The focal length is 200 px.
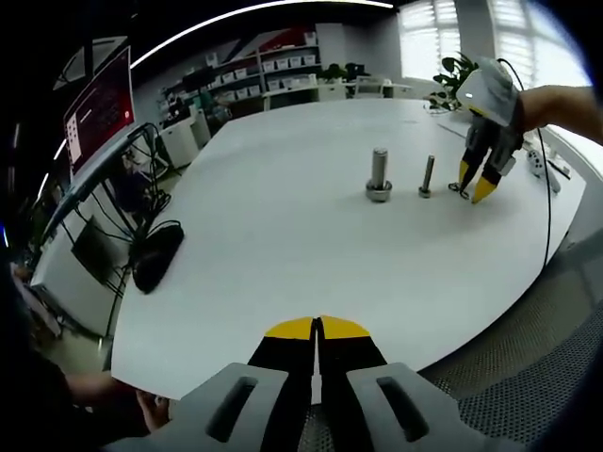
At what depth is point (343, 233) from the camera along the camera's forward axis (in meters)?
0.219

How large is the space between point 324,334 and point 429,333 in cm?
10.4

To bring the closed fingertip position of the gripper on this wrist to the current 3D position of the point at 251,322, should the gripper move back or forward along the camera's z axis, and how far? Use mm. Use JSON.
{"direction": "forward", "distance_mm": 31}

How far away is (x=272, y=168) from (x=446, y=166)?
1.108 ft

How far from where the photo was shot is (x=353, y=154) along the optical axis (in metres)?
0.363

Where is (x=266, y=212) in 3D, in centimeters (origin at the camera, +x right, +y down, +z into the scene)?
(-6.2, -2.3, 26.5)

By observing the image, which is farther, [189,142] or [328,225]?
[189,142]

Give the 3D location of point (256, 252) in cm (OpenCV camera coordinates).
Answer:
(-6.2, 2.6, 21.4)

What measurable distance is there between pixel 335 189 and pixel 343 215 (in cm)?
5.7

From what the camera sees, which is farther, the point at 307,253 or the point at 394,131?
the point at 394,131

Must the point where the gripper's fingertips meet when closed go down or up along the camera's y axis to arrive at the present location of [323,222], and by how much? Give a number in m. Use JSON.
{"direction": "up", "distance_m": 0.059}

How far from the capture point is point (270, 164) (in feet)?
1.242

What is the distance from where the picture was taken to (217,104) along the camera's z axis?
3494 millimetres

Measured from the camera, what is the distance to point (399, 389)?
0.044m

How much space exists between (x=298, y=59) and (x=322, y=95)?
270.5 cm

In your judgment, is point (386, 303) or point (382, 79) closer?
point (386, 303)

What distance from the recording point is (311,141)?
445 mm

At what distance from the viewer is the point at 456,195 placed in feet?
0.791

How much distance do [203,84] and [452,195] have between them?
4.380 m

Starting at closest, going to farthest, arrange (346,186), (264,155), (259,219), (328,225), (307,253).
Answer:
(307,253) → (328,225) → (259,219) → (346,186) → (264,155)

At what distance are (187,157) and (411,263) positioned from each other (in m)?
3.770

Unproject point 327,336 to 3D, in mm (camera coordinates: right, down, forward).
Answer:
(7, 48, 81)

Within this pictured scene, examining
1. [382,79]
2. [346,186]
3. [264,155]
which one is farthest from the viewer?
[382,79]

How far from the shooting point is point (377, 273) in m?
0.176

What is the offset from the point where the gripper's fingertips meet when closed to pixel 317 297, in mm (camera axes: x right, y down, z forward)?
(7, 9, 44)

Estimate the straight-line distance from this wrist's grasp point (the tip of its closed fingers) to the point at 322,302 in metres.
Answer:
0.042

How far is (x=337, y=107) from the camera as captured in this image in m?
0.757
